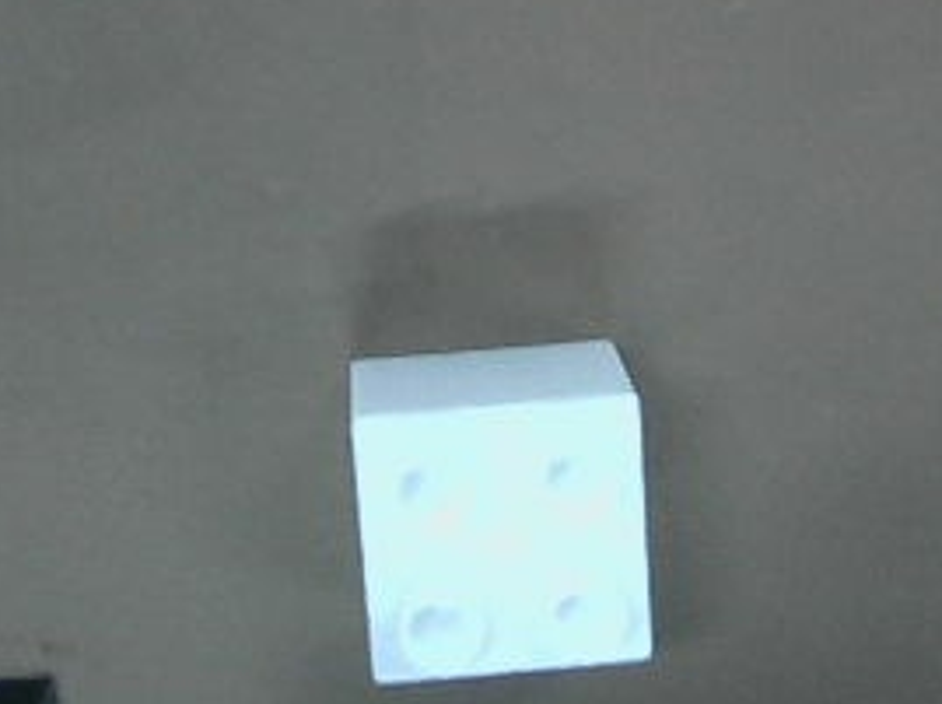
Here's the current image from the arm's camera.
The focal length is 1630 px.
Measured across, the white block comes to 31 mm.
